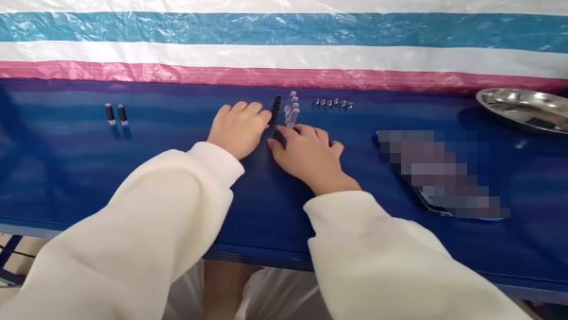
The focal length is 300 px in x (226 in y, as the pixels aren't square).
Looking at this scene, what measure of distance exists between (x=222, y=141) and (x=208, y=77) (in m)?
0.26

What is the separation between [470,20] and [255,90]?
1.176 feet

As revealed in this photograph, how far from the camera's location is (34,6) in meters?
0.36

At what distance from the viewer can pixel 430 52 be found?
61.7 centimetres

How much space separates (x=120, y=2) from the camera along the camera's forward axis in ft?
1.30

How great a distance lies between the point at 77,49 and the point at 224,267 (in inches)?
33.35

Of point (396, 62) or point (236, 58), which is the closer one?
point (236, 58)

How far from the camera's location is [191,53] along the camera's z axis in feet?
1.66

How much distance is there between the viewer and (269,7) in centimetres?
46.9

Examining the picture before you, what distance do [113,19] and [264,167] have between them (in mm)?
424

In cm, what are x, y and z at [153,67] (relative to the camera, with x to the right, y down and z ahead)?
(-24.1, -23.3, 52.4)

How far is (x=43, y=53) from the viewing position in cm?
44.5

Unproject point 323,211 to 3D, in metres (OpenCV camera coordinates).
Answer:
(0.034, 0.066, 0.373)

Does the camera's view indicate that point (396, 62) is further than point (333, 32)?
Yes

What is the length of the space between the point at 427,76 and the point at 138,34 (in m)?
0.54

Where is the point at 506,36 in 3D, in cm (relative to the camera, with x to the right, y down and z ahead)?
(34.3, -27.2, 60.5)

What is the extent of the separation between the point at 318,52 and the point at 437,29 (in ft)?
0.59

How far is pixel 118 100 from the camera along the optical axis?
57.8 centimetres

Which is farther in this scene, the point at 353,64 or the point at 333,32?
the point at 353,64

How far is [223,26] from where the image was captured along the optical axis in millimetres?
474

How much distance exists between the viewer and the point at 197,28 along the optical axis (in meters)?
0.47
